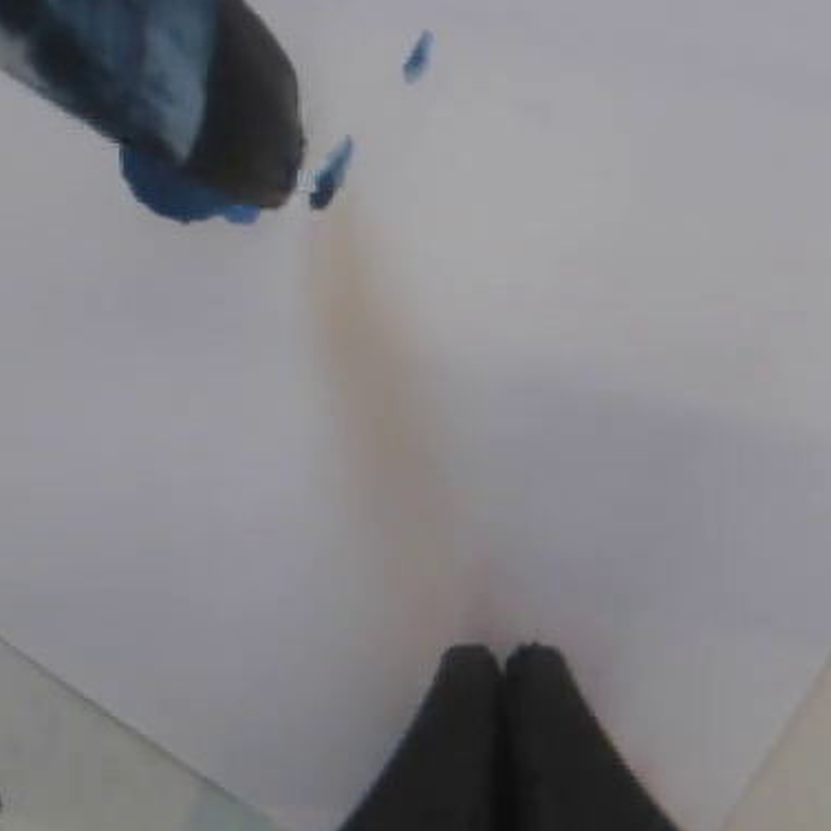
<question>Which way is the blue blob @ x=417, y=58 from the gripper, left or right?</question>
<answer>left</answer>
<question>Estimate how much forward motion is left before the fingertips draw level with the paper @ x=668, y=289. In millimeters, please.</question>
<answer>33 mm</answer>
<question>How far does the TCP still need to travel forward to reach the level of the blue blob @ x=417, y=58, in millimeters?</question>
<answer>45 mm</answer>
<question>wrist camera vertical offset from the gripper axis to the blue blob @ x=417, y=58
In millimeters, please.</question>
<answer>68 mm up</answer>
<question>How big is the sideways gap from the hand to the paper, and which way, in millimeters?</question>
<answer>21 mm right</answer>
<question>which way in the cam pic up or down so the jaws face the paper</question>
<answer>up</answer>
